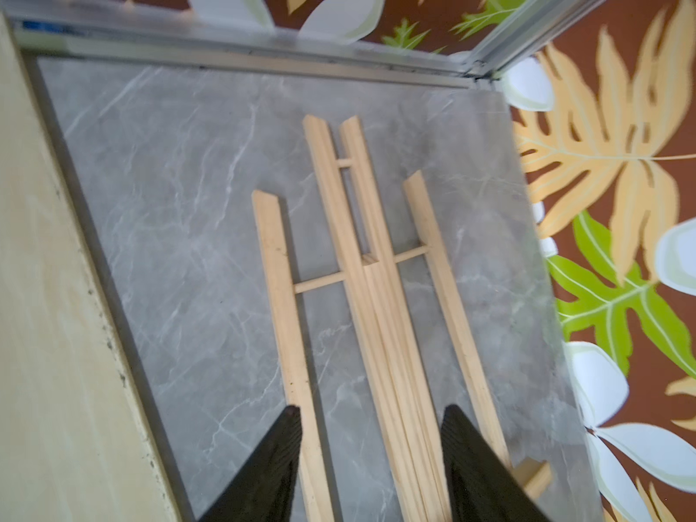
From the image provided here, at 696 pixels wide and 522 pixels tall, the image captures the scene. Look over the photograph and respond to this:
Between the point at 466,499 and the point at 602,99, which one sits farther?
the point at 602,99

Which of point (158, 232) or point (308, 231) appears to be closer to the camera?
point (158, 232)

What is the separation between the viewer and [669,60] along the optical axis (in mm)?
240

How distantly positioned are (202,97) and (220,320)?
133mm

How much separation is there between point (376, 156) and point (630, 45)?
0.274 metres

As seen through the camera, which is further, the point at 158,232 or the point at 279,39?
the point at 279,39

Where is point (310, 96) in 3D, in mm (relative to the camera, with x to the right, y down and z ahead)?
(-28, -119, 228)

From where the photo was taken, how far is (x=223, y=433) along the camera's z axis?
18.0cm

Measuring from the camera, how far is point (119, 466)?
0.156 m

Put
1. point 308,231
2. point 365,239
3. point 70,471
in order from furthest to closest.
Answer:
point 365,239
point 308,231
point 70,471

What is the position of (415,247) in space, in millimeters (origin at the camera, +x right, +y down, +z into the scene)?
(62, -12, 259)

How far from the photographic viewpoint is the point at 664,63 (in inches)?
9.58

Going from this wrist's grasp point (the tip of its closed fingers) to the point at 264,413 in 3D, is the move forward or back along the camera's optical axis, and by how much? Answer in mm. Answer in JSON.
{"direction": "forward", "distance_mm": 96}

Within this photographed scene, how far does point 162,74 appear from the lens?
0.611 feet

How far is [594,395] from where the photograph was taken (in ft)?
1.170

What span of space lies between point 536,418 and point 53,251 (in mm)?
414

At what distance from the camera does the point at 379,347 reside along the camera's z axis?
0.218m

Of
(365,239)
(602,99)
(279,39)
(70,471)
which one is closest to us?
(70,471)

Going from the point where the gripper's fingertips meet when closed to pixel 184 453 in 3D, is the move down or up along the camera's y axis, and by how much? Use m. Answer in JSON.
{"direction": "down", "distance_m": 0.051}

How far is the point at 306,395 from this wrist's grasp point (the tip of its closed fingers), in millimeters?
106

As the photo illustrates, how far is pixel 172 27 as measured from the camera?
22.9cm

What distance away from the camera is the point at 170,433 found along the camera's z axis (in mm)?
170

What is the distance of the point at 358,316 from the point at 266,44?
0.763 ft

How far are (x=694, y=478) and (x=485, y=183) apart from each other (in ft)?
1.218

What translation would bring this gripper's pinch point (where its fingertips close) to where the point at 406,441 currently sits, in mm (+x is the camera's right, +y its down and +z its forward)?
(38, 78, 124)

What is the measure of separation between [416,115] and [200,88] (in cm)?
18.0

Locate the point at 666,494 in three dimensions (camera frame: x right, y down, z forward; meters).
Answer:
(0.369, 0.253, 0.311)
